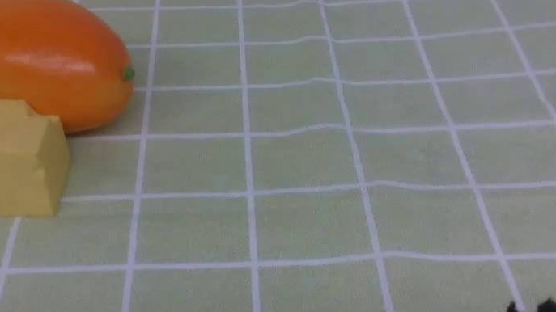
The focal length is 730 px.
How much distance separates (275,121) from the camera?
1.141ft

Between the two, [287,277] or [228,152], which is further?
[228,152]

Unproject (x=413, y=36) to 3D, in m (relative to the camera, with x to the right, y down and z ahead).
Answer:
(0.073, -0.064, 0.405)

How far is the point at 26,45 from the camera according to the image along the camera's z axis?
30.4 centimetres

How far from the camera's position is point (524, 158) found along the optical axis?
1.083ft

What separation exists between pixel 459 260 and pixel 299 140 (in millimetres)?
93

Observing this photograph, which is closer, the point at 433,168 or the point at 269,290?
the point at 269,290

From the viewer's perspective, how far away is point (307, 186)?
0.31 meters

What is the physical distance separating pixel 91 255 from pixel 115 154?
0.06m

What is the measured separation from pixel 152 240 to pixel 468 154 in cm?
14.5

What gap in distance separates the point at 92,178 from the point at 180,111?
0.06 m

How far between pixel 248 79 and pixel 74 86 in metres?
0.10

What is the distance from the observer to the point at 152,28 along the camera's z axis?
1.336 ft

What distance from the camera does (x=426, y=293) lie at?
271mm

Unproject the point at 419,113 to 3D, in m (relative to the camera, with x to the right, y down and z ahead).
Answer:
(0.067, -0.020, 0.354)

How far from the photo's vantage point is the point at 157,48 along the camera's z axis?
393 mm

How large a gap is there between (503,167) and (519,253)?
0.164 feet

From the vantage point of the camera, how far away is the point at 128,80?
321 mm

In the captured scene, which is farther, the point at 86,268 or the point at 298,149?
the point at 298,149

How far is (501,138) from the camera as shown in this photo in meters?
0.34

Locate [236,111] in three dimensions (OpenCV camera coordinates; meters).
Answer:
(-0.020, -0.022, 0.353)
